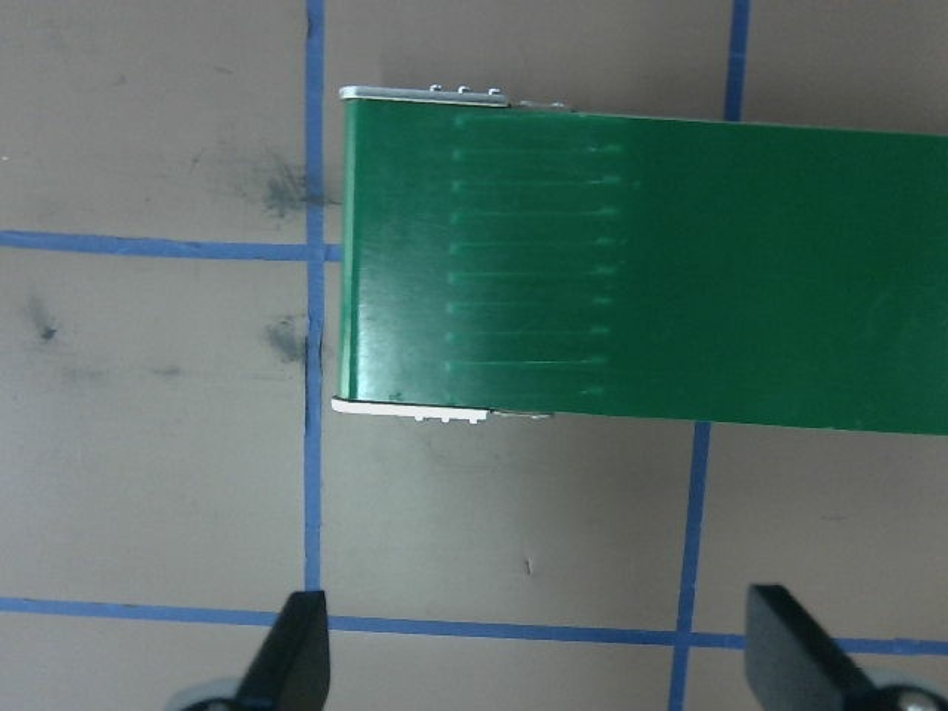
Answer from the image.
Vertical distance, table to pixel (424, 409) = 73 mm
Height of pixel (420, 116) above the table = 68 mm
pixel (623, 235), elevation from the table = 68 mm
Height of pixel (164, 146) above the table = 0 mm
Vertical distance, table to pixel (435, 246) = 69 mm
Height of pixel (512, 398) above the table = 73 mm
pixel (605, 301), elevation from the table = 69 mm
